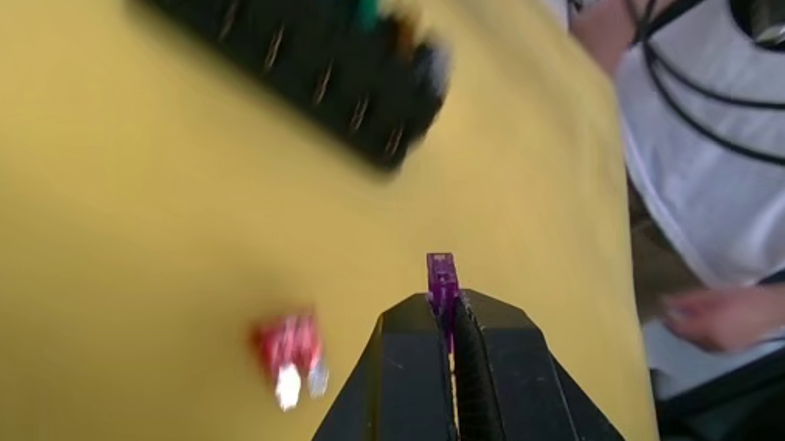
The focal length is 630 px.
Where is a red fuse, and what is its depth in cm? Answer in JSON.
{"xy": [287, 342], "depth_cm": 14.2}
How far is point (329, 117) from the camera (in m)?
0.192
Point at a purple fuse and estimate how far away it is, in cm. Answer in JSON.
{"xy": [442, 281], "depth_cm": 10.0}
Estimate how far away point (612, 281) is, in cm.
31.1
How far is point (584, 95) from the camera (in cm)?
45.6
